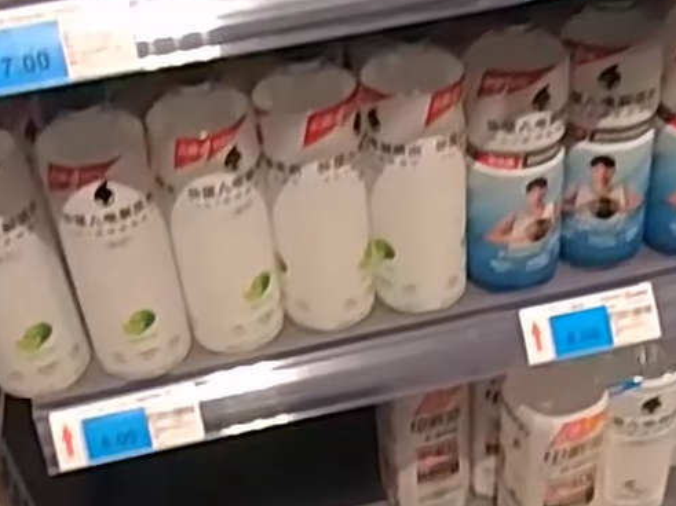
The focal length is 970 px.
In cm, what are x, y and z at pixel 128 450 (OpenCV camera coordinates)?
(-14.2, 13.4, 65.0)

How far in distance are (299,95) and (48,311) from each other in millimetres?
213

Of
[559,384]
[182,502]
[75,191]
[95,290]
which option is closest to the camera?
[75,191]

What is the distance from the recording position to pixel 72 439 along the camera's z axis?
25.35 inches

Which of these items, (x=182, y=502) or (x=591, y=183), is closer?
(x=591, y=183)

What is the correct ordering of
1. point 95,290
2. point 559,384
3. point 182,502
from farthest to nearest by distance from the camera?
point 182,502 → point 559,384 → point 95,290

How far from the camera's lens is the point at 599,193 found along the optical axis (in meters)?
0.670

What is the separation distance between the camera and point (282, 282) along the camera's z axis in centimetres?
66.4

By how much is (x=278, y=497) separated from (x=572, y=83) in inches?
22.70

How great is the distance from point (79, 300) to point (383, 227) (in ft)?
0.687

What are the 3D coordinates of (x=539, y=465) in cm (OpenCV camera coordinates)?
(15.9, 16.8, 76.3)

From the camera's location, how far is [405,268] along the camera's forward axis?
0.669 metres

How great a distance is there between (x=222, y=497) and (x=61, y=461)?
0.382 m

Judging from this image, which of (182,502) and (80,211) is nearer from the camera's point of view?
(80,211)

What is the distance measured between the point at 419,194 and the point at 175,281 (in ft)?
0.561

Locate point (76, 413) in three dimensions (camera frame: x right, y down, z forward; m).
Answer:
(-0.176, 0.108, 0.644)

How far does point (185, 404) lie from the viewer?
2.138 feet

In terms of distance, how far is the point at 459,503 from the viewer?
0.876 meters

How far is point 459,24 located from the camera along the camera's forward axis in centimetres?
60.6

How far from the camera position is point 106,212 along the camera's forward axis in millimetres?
575

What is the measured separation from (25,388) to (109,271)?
108 mm

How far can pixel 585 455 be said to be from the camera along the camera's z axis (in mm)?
761

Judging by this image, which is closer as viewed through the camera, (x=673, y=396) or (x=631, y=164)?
(x=631, y=164)
